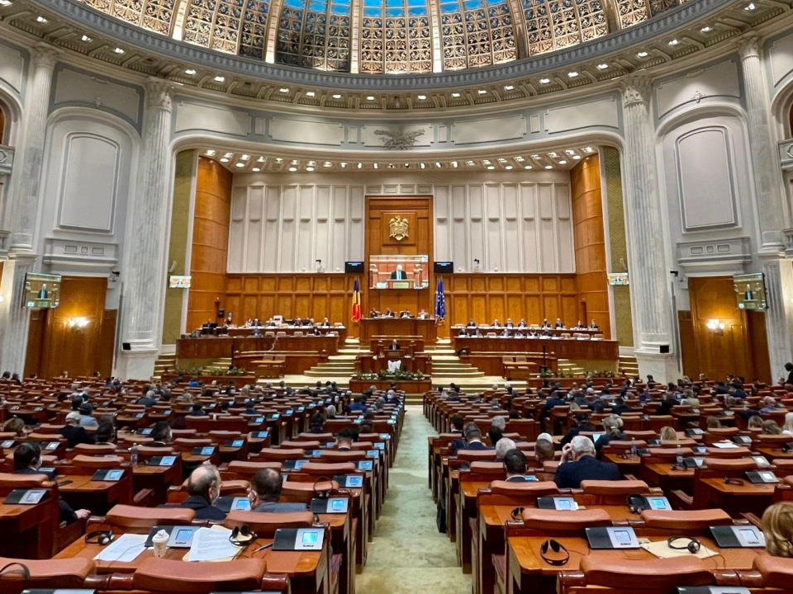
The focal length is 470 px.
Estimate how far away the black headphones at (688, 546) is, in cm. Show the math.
Edges: (667, 540), (701, 548)
Real size ≈ 15.0 cm
Size in the image = √((701 − 667)² + (548 − 540)²) = 35 px
Distance from the camera = focal length × real size ÷ size in the image = 470 × 15.0 ÷ 35 = 201.4 cm
